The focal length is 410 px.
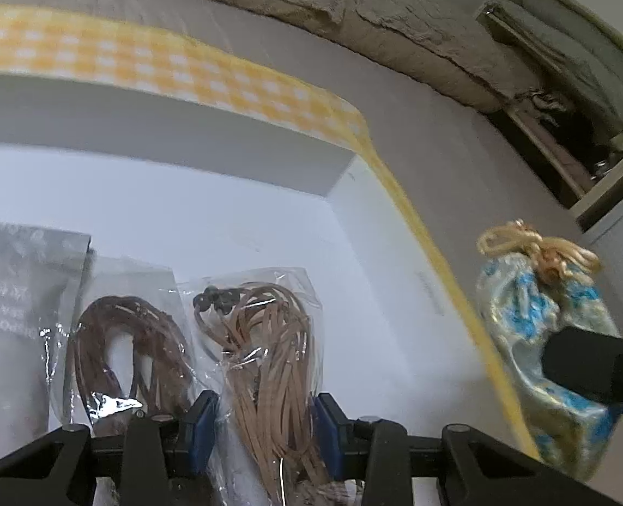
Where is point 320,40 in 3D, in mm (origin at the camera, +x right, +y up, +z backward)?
(31, 469, -808)

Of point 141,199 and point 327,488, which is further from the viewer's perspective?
point 141,199

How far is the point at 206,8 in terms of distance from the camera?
1.955 feet

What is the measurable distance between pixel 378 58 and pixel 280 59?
46.8 cm

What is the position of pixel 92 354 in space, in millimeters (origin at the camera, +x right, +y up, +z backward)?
(-79, -36, -130)

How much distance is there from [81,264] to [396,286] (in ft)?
0.669

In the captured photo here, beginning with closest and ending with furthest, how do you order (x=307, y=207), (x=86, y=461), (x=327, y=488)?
(x=86, y=461) → (x=327, y=488) → (x=307, y=207)

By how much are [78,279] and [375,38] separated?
949 mm

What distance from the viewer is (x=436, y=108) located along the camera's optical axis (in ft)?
3.005

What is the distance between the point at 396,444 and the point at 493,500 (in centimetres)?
3.2

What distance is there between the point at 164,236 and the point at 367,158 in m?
0.319

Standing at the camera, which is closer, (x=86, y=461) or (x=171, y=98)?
(x=86, y=461)

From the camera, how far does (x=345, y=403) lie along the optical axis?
215 mm

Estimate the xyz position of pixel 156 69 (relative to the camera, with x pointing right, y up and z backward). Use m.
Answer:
(-0.146, 0.186, -0.352)

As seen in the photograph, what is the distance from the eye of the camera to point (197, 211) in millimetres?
248

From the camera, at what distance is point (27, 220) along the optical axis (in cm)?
17.2

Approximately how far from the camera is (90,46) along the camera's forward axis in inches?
12.59

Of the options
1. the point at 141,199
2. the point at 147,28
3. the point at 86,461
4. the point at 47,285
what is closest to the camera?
the point at 86,461

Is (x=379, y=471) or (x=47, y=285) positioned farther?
(x=47, y=285)

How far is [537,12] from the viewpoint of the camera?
116.4cm

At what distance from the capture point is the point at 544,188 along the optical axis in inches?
44.42

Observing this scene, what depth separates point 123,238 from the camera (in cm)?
20.2

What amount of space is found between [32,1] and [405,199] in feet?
1.708
